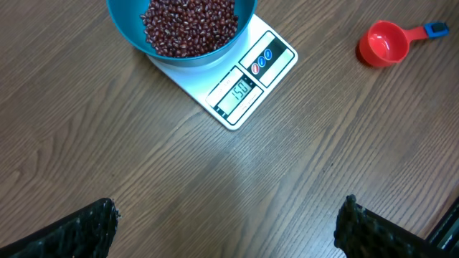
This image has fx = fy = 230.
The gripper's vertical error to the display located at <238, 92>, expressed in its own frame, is 1 inch down.
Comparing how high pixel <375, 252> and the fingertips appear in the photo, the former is lower.
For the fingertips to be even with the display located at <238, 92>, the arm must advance 10 inches.
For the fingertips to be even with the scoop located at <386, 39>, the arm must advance 12 inches.
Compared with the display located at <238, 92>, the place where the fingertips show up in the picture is lower.
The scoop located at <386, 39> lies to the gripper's right.
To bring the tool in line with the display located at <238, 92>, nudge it right.
